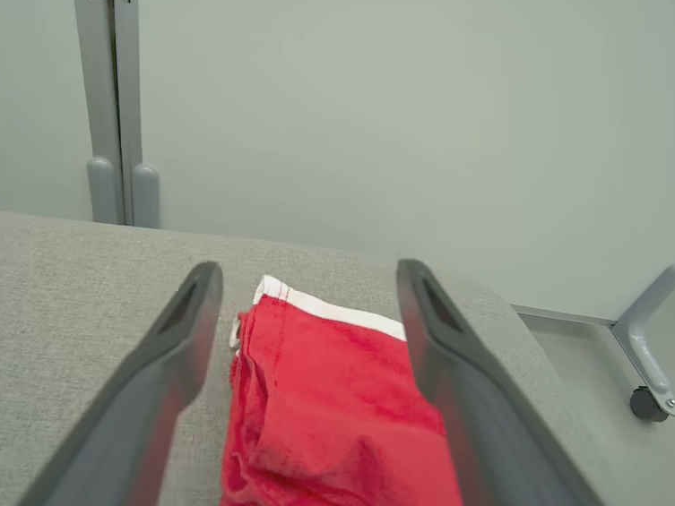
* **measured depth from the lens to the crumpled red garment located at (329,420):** 0.19 m
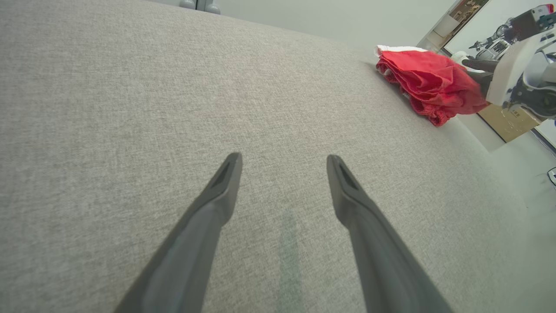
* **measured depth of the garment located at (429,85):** 0.32 m
